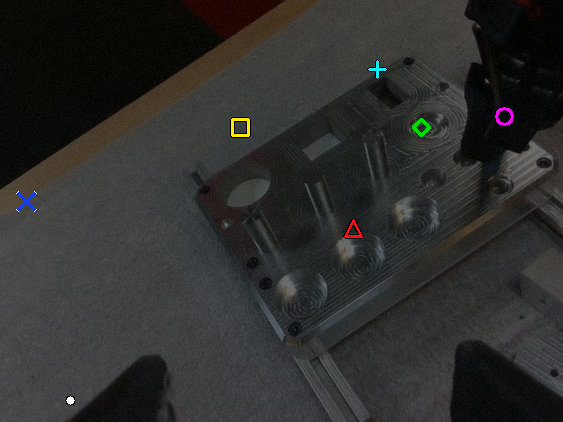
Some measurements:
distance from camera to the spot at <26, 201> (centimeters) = 62
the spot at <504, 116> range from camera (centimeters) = 27
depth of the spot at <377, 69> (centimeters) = 59
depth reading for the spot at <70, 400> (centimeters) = 46
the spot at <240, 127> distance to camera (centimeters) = 59
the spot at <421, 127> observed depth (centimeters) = 45
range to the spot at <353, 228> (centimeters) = 41
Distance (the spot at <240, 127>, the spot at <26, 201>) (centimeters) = 26
